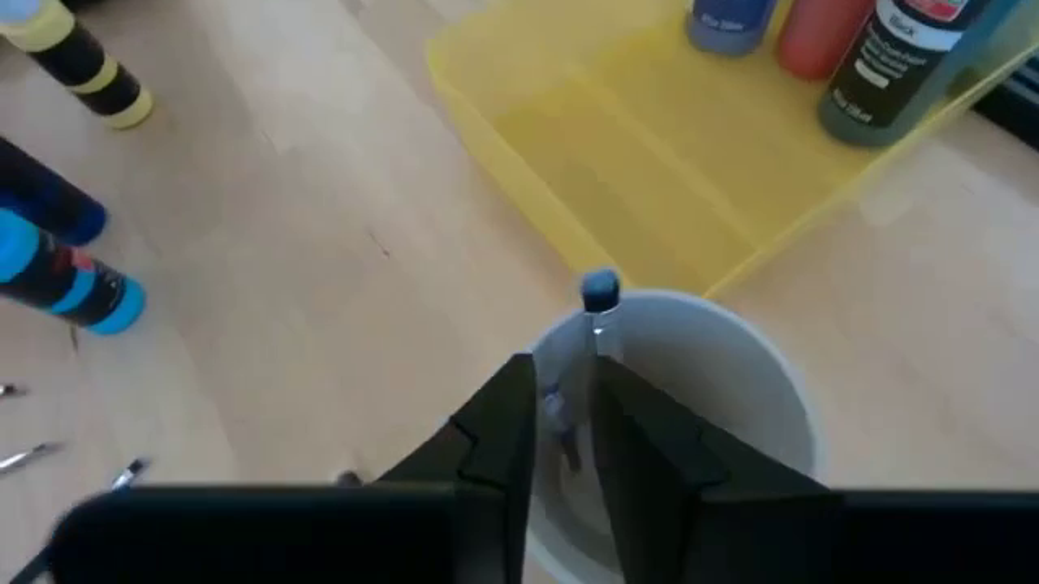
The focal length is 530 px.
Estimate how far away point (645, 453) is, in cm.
7.1
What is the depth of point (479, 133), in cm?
25.2
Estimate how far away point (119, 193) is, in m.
0.326
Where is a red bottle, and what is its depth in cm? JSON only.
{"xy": [814, 31], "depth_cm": 28.7}
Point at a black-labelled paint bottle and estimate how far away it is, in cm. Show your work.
Position in the image: (56, 278)
Endpoints: (44, 309), (77, 249)
Size in the image = √((77 - 44)² + (309 - 249)²) = 68 px
Physical size ≈ 3.1 cm
Distance = focal length · physical size / size in the image = 530 · 3.1 / 68 = 24.2 cm
